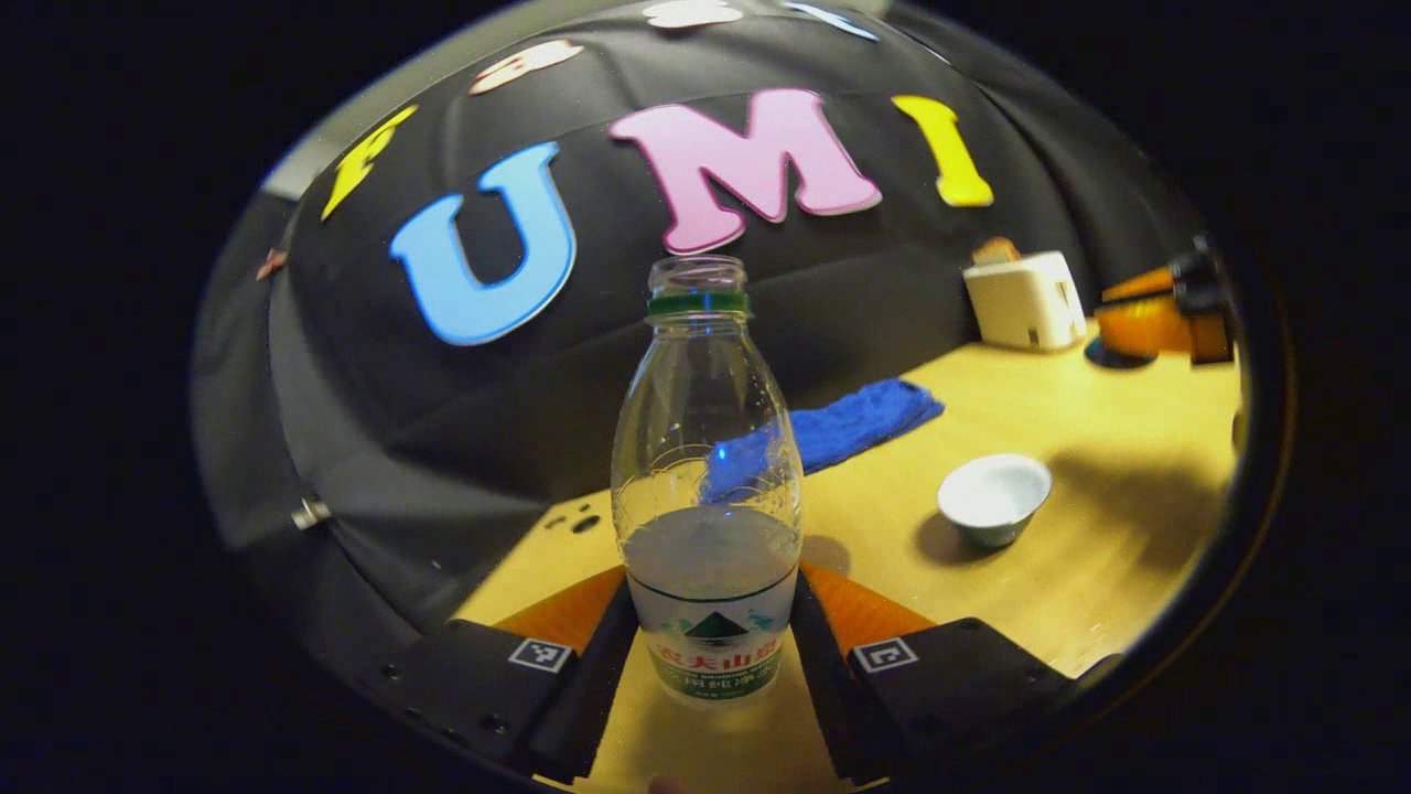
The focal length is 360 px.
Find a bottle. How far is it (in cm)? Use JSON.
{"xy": [708, 470], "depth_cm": 9.0}
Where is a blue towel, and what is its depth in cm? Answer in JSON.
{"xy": [889, 406], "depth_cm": 44.1}
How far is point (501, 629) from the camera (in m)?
0.072
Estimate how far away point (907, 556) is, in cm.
21.0
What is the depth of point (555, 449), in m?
0.543
